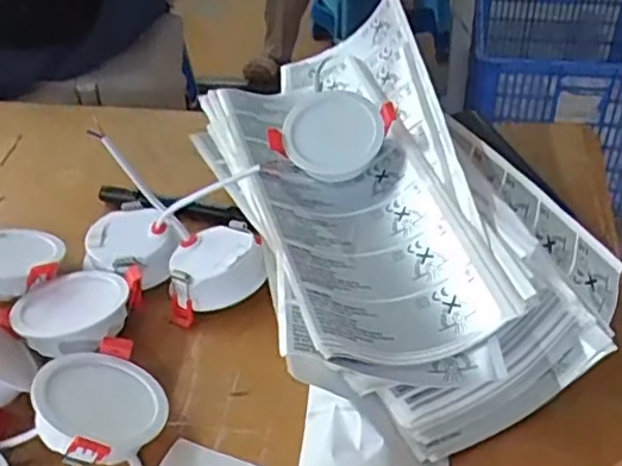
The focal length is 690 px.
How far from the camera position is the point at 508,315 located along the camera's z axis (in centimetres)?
38.2

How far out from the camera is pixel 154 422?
391 millimetres

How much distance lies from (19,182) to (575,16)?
1952 millimetres

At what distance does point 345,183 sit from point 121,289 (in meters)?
0.173

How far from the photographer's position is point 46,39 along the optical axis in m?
1.203

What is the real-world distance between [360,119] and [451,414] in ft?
0.728

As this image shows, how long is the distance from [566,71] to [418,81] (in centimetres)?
108.2

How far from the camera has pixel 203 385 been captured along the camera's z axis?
0.434 metres

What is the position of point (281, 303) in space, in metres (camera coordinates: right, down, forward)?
(-0.017, 0.040, 0.389)

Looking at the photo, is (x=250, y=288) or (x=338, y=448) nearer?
(x=338, y=448)

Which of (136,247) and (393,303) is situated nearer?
(393,303)

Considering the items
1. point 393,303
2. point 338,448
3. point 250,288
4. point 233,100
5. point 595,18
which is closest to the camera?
point 338,448

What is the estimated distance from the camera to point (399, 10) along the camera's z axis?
58.2 centimetres

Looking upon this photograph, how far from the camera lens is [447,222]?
17.50 inches

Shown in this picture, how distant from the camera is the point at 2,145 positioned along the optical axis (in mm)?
641

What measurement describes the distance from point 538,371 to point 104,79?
1.067 meters

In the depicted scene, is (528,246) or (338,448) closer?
(338,448)

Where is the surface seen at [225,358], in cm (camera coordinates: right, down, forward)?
(-5.5, 8.1, 44.7)

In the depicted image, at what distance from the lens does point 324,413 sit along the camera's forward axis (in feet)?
1.299

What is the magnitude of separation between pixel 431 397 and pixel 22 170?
1.361 feet

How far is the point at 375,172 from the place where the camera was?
1.661 feet

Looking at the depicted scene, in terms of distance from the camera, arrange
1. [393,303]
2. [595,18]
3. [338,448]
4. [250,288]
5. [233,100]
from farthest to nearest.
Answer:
[595,18], [233,100], [250,288], [393,303], [338,448]

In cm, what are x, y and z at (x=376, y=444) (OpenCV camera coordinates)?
(3.5, 11.4, 37.1)
